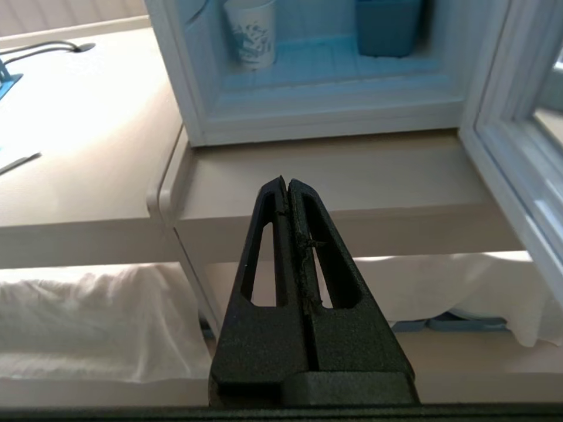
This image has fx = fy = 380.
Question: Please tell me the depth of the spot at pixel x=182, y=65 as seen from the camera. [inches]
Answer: Its depth is about 17.3 inches.

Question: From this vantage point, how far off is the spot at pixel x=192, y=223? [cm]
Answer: 45.2 centimeters or so.

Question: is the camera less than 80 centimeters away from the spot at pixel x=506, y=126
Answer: yes

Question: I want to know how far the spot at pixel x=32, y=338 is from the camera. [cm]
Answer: It's roughly 86.0 centimeters from the lens.

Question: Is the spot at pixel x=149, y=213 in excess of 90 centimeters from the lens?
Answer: no

